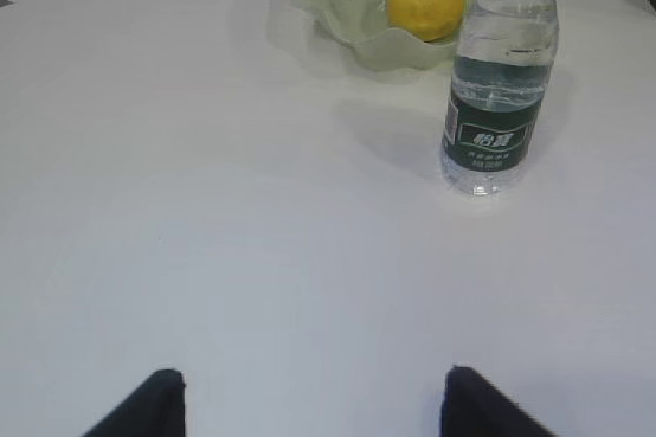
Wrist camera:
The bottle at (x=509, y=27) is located 279 millimetres from the end effector's fingertips.
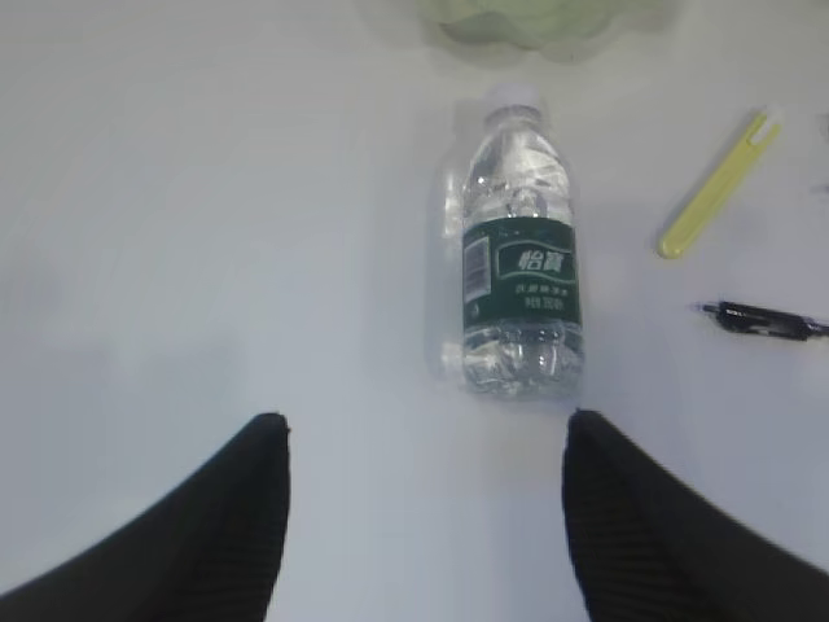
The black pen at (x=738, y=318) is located 296 millimetres from the end effector's fingertips.
